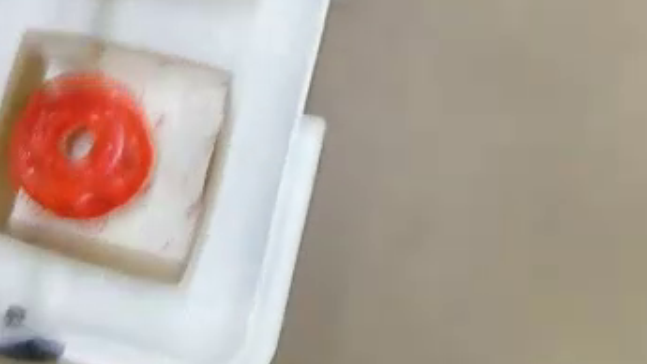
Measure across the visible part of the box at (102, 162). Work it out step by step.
True size ~ 13.6 cm
Endpoints: (77, 258), (133, 49)
Apparent size = sqrt((133 - 77)**2 + (258 - 49)**2) = 216 px
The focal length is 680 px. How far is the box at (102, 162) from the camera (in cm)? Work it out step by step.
Depth = focal length * true size / apparent size = 680 * 13.6 / 216 = 42.8 cm
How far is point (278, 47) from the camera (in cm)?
41.3
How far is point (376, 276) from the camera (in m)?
0.412
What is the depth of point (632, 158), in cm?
40.2
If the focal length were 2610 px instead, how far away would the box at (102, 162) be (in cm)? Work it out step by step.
Depth = focal length * true size / apparent size = 2610 * 13.6 / 216 = 164.3 cm
